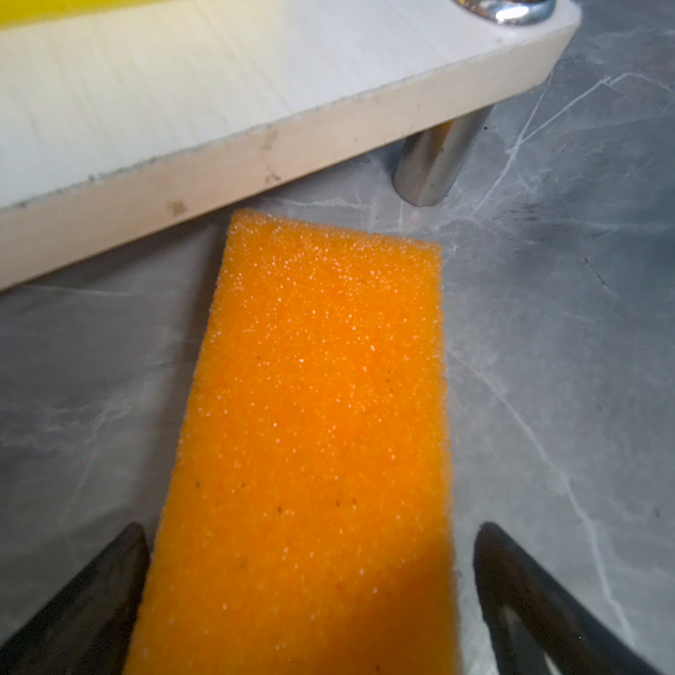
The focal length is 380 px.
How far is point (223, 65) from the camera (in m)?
0.080
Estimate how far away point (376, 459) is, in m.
0.095
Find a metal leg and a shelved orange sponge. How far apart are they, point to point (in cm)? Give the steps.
Metal leg: at (434, 151), depth ≈ 13.7 cm
Shelved orange sponge: at (299, 577), depth ≈ 8.3 cm
Offset across the image ≈ 12.1 cm
Depth offset = 13.7 − 8.3 = 5.4 cm
Straight-line distance = √(offset across the image² + depth offset²) = √(12.1² + 5.4²) = 13.3 cm
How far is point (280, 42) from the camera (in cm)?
8.6
